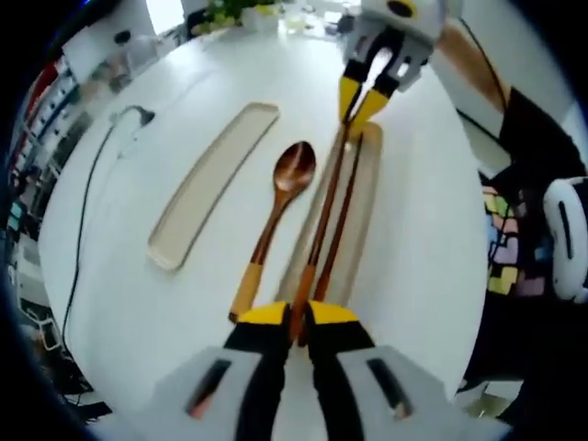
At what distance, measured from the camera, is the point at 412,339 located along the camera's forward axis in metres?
0.127

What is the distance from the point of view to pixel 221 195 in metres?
0.185

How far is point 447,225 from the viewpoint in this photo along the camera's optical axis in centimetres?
17.0

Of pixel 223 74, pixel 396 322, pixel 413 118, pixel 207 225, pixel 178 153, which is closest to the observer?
pixel 396 322

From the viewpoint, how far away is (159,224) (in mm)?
171

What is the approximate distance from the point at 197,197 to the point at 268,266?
0.108m

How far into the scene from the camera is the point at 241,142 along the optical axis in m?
0.213

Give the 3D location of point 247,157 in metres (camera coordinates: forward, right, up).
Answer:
(0.204, -0.058, 0.067)

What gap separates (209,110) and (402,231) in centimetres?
31.3

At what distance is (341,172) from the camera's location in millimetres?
193

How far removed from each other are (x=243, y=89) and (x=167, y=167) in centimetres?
18.4

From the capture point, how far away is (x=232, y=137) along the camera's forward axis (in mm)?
217

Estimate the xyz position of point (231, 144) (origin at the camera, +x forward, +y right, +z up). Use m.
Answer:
(0.212, -0.082, 0.088)

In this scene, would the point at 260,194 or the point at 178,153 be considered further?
the point at 178,153

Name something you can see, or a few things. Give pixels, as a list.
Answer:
- white counter [138,303]

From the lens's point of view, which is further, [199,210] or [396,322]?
[199,210]

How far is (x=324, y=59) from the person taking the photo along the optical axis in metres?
0.325

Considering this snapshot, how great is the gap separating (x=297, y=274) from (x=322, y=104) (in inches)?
9.13
